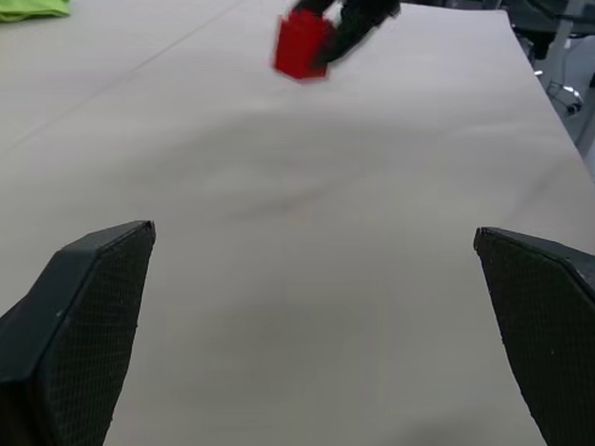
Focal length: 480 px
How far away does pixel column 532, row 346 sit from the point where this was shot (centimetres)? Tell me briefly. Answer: Close to 8 cm.
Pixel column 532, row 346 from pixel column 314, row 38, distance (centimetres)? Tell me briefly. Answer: Somewhere around 28 cm.
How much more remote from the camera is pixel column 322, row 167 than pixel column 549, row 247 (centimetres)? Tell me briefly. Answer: Just about 24 cm.
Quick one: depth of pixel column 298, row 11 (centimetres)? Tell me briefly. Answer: 32 cm, roughly.
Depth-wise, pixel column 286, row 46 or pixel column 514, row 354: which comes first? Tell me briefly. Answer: It's pixel column 514, row 354.
